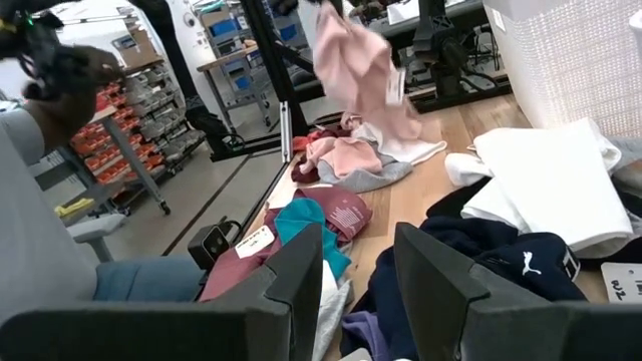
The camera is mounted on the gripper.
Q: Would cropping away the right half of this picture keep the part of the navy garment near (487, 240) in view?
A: No.
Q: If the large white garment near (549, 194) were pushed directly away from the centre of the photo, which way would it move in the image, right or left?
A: Right.
